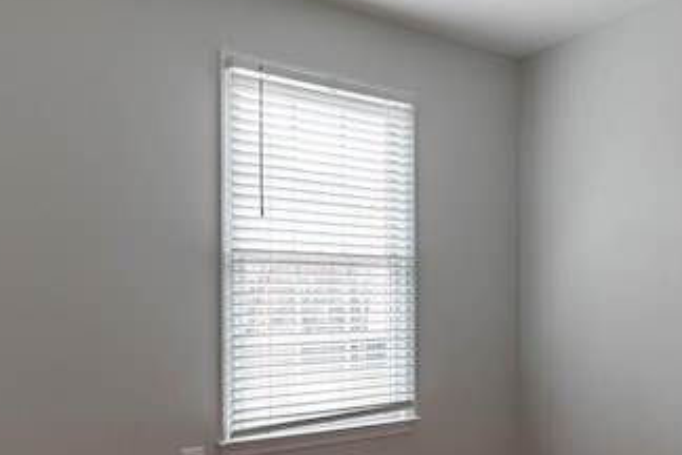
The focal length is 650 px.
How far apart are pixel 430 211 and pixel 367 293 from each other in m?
0.58

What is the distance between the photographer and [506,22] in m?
3.37

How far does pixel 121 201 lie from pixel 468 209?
173cm

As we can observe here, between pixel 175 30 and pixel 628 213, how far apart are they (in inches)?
86.1

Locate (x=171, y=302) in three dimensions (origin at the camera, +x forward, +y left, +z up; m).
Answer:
(2.84, 0.67, -0.32)

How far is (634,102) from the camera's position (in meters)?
3.08

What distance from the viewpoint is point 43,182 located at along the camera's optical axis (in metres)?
2.69

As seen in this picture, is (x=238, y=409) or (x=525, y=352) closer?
(x=238, y=409)

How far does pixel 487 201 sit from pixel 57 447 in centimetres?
237

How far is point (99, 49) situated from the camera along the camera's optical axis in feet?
9.36

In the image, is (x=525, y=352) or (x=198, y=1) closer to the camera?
(x=198, y=1)

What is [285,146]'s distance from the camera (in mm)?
3107

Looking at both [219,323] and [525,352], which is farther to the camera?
[525,352]

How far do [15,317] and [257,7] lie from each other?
1.62m

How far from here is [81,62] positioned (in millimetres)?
2814

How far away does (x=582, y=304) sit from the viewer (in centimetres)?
327

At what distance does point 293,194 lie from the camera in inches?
122

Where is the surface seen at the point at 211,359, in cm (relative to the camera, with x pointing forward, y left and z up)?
(288, 53, -57)

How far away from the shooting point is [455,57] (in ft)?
11.9

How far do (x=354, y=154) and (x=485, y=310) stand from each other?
3.72ft

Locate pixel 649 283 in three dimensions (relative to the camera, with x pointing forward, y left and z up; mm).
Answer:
(2892, -1479, -259)
